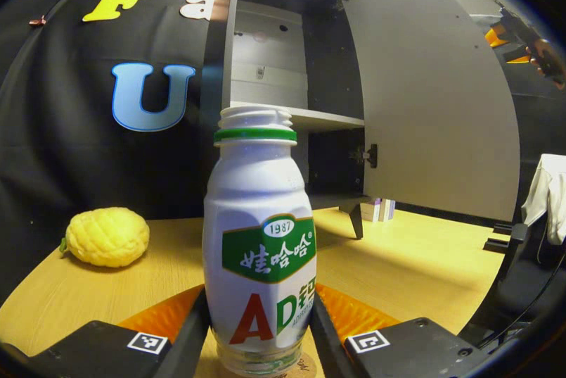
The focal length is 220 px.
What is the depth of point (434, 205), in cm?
31.5
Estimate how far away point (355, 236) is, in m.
0.541
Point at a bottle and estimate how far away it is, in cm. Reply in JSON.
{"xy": [259, 260], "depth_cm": 8.1}
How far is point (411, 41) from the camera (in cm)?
30.0
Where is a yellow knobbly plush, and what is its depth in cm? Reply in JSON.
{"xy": [106, 235], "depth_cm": 31.9}
